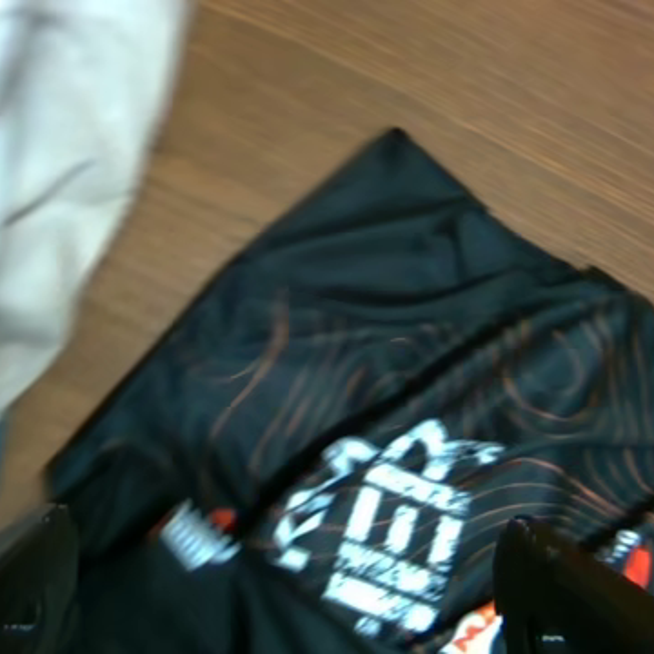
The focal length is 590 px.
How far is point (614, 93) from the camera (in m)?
0.348
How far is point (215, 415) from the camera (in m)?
0.261
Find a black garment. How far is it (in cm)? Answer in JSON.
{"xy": [411, 384], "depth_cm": 28.4}
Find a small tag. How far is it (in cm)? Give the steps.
Location: (198, 544)
Edges: (170, 519), (219, 563)
Apparent size = √((219 − 170)² + (563 − 519)²) = 66 px
Actual size ≈ 2.8 cm
Distance = focal length × actual size / apparent size = 590 × 2.8 / 66 = 25.0 cm
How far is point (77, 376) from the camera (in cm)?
25.1
